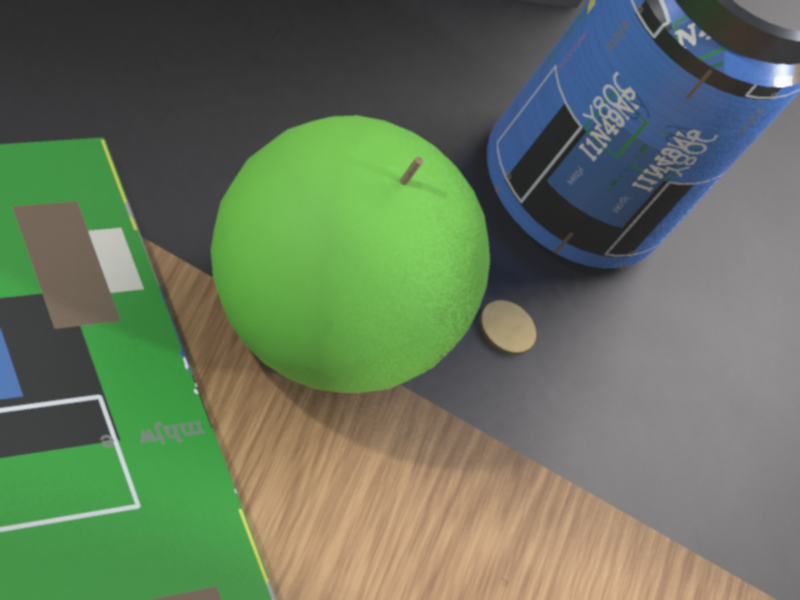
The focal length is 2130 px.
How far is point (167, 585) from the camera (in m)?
0.558
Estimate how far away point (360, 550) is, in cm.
60.1
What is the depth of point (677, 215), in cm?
67.9
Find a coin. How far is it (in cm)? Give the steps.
Pixel: (507, 327)
Endpoints: (486, 306), (528, 349)
Apparent size = sqrt((528 - 486)^2 + (349 - 306)^2) = 60 px
Real size: about 1.9 cm
Distance from the camera = focal length * real size / apparent size = 2130 * 1.9 / 60 = 67.5 cm
